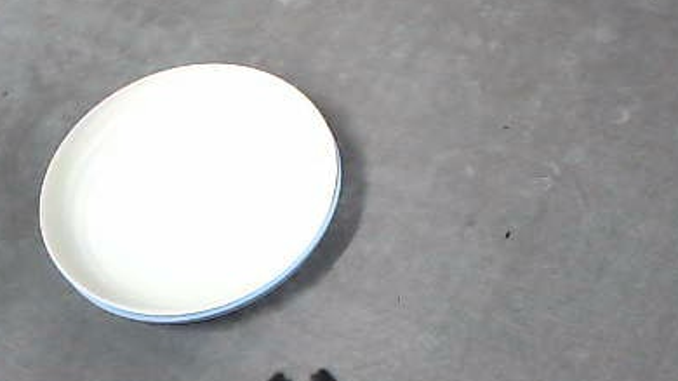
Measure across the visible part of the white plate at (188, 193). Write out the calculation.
Real size ≈ 20.0 cm
Opposite edges: (55, 260), (325, 125)
Size in pixels = √((325 − 55)² + (260 − 125)²) = 302 px
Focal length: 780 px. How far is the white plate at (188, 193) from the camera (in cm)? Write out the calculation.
Distance = focal length × real size / size in pixels = 780 × 20.0 / 302 = 51.7 cm
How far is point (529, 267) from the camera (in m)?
0.466
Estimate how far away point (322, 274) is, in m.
0.494
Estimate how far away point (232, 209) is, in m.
0.527
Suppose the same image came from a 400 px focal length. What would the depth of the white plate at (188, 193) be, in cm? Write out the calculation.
Distance = focal length × real size / size in pixels = 400 × 20.0 / 302 = 26.5 cm
